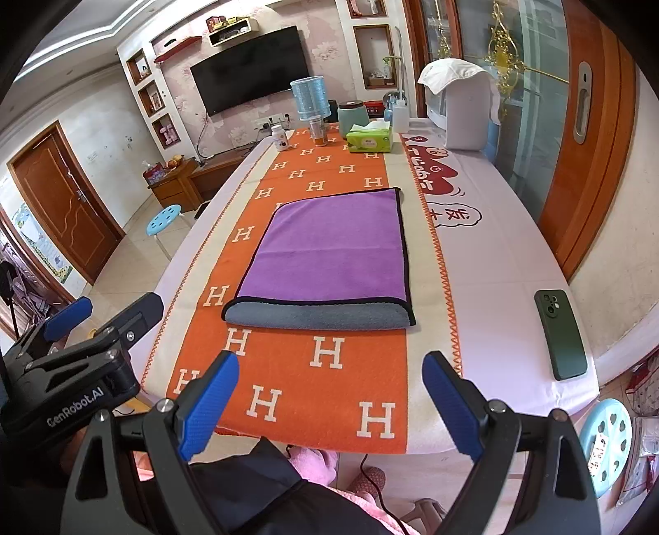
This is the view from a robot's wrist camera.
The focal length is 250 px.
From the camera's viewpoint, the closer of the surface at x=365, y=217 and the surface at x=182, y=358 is the surface at x=182, y=358.
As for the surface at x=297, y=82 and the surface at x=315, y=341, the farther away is the surface at x=297, y=82.
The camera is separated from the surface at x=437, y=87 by 48.6cm.
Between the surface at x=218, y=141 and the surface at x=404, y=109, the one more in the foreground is the surface at x=404, y=109.
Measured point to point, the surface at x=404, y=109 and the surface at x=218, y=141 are 229.8cm apart.
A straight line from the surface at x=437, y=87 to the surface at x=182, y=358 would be 87.4cm long.
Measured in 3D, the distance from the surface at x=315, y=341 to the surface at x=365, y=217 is 27.3cm.
